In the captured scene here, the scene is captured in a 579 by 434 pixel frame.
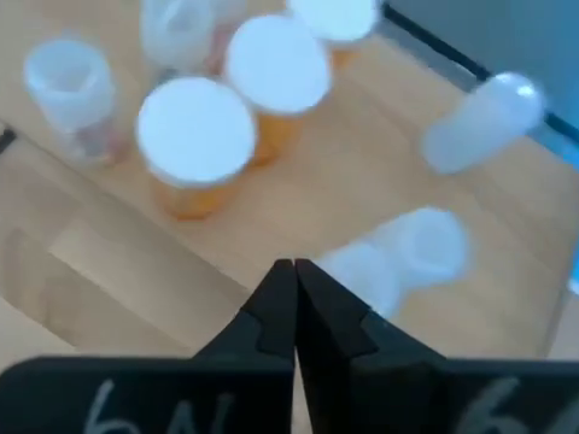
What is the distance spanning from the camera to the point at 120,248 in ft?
1.063

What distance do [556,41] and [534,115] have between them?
196.2 cm

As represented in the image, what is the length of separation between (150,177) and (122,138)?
0.090 ft

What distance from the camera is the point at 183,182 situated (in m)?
0.141

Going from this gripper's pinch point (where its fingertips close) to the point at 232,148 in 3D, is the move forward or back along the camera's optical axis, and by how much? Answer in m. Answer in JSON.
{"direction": "forward", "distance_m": 0.036}

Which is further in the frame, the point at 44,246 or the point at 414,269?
the point at 44,246

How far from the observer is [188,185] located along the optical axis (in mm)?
143

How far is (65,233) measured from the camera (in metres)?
0.315

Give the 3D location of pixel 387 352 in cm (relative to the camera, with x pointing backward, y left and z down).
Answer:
(-6.3, -1.5, 2.1)

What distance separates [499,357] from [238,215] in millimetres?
166

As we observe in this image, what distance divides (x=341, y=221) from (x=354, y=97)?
83 mm

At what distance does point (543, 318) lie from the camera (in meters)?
0.243

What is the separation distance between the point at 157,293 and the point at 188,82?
8.78 inches

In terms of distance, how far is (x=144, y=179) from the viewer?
200mm

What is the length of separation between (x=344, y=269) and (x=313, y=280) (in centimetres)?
7.0

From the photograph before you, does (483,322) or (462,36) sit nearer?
(483,322)

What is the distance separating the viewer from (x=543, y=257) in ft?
0.834

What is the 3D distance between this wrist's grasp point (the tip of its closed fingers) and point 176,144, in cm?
7.0

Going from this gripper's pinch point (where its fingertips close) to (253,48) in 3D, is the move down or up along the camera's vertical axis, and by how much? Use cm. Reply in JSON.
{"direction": "up", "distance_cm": 8.7}

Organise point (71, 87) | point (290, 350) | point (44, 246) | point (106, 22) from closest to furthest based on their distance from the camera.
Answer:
point (290, 350), point (71, 87), point (106, 22), point (44, 246)

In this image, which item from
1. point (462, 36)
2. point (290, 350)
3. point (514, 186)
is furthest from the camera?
point (462, 36)

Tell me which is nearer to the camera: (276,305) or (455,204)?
(276,305)

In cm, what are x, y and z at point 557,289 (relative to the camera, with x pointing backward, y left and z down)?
(-25.1, -16.3, 4.4)

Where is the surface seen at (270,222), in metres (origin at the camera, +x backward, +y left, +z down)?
(-0.211, 0.010, 0.003)

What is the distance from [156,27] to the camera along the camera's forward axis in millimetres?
161

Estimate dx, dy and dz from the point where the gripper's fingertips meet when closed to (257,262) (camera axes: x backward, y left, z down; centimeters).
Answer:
(-9.3, 1.8, 0.5)

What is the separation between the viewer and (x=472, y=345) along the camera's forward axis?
224mm
